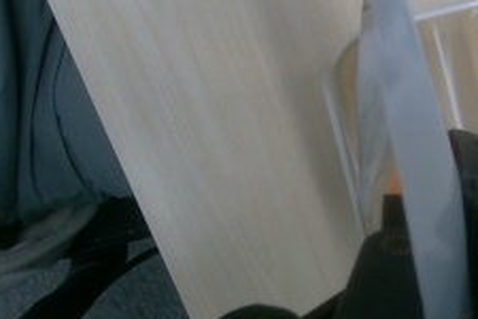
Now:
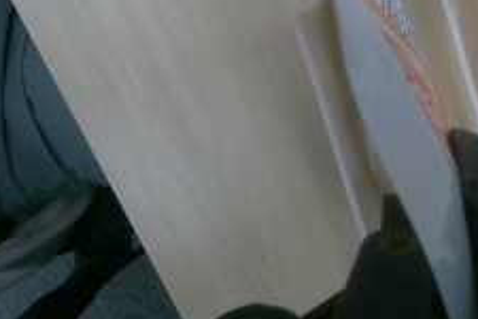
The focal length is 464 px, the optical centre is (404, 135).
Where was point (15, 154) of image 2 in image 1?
[39, 165]
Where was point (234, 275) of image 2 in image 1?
[242, 285]
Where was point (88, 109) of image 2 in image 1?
[121, 132]
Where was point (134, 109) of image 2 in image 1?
[163, 134]
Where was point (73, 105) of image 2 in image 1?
[108, 127]
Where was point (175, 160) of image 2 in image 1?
[196, 180]
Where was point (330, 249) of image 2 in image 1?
[329, 265]
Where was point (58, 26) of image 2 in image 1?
[101, 58]
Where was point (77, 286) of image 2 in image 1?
[75, 289]
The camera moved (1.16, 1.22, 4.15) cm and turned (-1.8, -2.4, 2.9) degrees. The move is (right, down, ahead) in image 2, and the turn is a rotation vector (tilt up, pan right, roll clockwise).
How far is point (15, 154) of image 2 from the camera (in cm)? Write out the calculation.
Match in image 1: (39, 165)
Lens distortion: small
With the camera's turn undone = (39, 165) rotated by (1.8, 2.4, -2.9) degrees = (72, 167)
Disparity in x = 72 - 15 = 57 px
Pixels from centre = 72 - 404 = -332 px
Depth = (focal length * move right - pixels from centre * move ahead) / disparity = (464 * 1.16 - (-332) * 4.15) / 57 = (538.24 - (-1377.8)) / 57 = 1916.04 / 57 = 33.6 cm
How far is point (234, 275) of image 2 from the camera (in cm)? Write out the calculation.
Match in image 1: (242, 285)
Lens distortion: small
With the camera's turn undone = (242, 285) rotated by (1.8, 2.4, -2.9) degrees = (272, 275)
Disparity in x = 272 - 234 = 38 px
Pixels from centre = 272 - 404 = -132 px
Depth = (focal length * move right - pixels from centre * move ahead) / disparity = (464 * 1.16 - (-132) * 4.15) / 38 = (538.24 - (-547.8)) / 38 = 1086.04 / 38 = 28.6 cm
